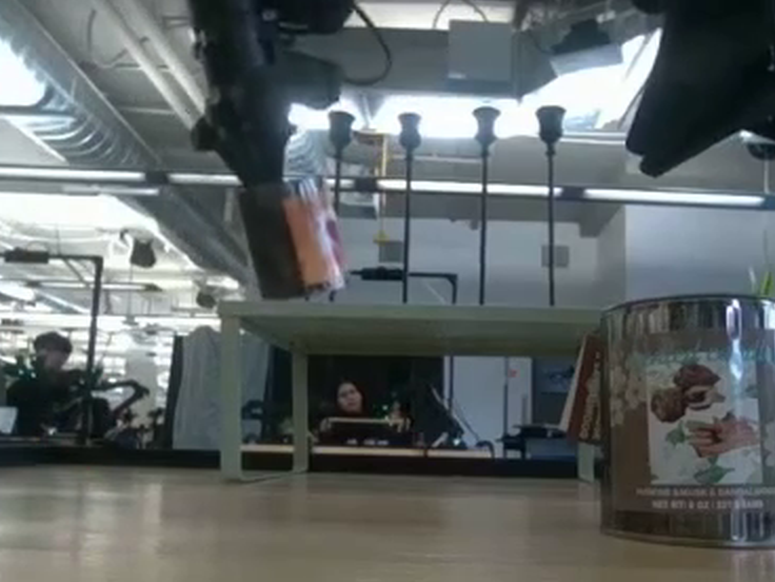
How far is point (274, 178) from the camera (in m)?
0.576
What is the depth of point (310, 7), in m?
0.574
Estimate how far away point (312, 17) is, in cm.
58.7
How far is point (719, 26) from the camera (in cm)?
30.4
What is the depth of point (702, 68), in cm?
30.1
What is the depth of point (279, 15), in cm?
58.3
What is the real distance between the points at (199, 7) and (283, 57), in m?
0.070
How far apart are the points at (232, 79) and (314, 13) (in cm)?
10.2
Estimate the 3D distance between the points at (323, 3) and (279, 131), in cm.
12.1
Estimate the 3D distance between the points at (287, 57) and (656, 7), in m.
0.309
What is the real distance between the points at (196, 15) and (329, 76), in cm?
11.0
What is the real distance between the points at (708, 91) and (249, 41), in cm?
38.0
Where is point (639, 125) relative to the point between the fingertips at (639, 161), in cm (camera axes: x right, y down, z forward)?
-0.4, -1.3, -1.3
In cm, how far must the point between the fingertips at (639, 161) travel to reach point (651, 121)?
2.2
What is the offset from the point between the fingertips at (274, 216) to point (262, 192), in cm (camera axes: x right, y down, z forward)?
-0.6, -1.5, -1.8
